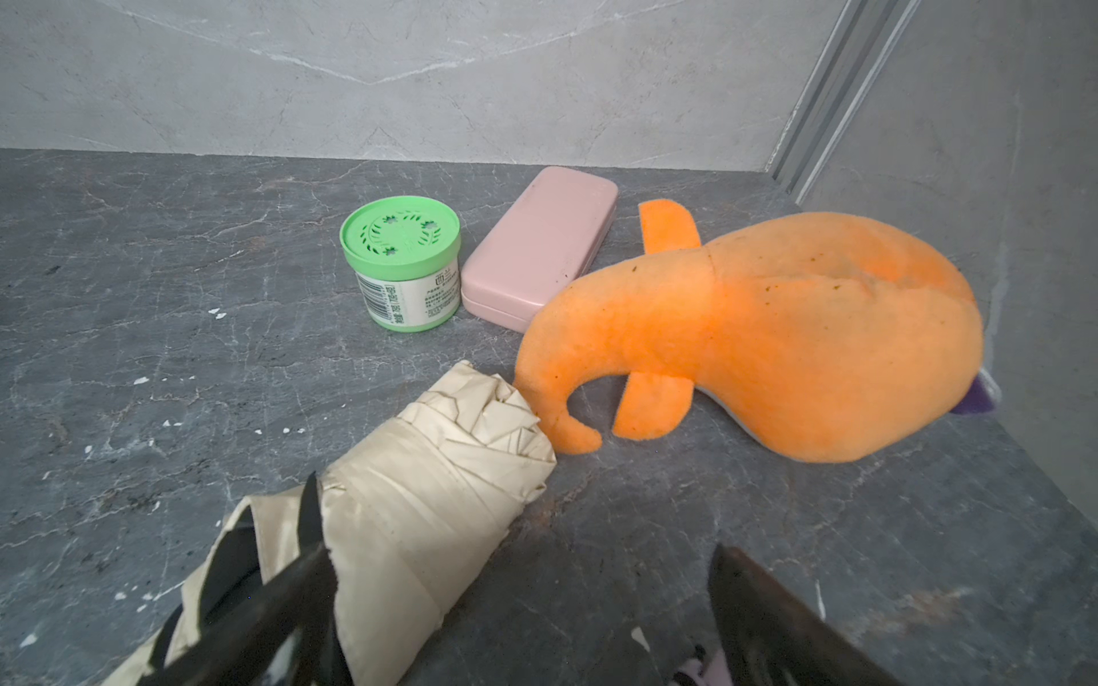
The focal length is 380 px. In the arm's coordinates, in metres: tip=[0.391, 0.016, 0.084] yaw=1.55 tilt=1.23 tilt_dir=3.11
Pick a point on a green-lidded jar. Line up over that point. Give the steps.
Green-lidded jar: at (402, 234)
Spot straight below the gripper: (520, 627)
Gap right in the image ≈ -0.073 m
Gap up in the image ≈ 0.163 m
Image right, in the arm's axes = (cos(yaw), sin(yaw)) = (cos(1.55), sin(1.55)) = (0.021, 1.000)
Image up, in the arm's axes = (-sin(yaw), cos(yaw)) = (-1.000, 0.021)
Move = gap right · image right + gap up · image up = -0.073 · (0.021, 1.000) + 0.163 · (-1.000, 0.021) = (-0.165, -0.070) m
Goal = tip + move = (0.391, 0.016) + (-0.165, -0.070) = (0.226, -0.054) m
Distance to move = √((-0.165)² + (-0.070)²) = 0.179 m
Already lined up (within 0.02 m)? 0.179 ≥ 0.02, so no
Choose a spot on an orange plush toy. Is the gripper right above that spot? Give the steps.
Orange plush toy: at (814, 318)
Spot straight below the gripper: (520, 627)
Gap right in the image ≈ 0.115 m
Gap up in the image ≈ 0.088 m
Image right, in the arm's axes = (cos(yaw), sin(yaw)) = (cos(1.55), sin(1.55)) = (0.021, 1.000)
Image up, in the arm's axes = (-sin(yaw), cos(yaw)) = (-1.000, 0.021)
Move = gap right · image right + gap up · image up = 0.115 · (0.021, 1.000) + 0.088 · (-1.000, 0.021) = (-0.086, 0.117) m
Goal = tip + move = (0.391, 0.016) + (-0.086, 0.117) = (0.305, 0.133) m
Distance to move = √((-0.086)² + 0.117²) = 0.145 m
Lined up (within 0.02 m)? 0.145 ≥ 0.02, so no
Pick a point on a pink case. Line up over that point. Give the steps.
Pink case: at (539, 248)
Spot straight below the gripper: (520, 627)
Gap right in the image ≈ 0.006 m
Gap up in the image ≈ 0.182 m
Image right, in the arm's axes = (cos(yaw), sin(yaw)) = (cos(1.55), sin(1.55)) = (0.021, 1.000)
Image up, in the arm's axes = (-sin(yaw), cos(yaw)) = (-1.000, 0.021)
Move = gap right · image right + gap up · image up = 0.006 · (0.021, 1.000) + 0.182 · (-1.000, 0.021) = (-0.182, 0.010) m
Goal = tip + move = (0.391, 0.016) + (-0.182, 0.010) = (0.209, 0.026) m
Distance to move = √((-0.182)² + 0.010²) = 0.182 m
Already lined up (within 0.02 m)? 0.182 ≥ 0.02, so no
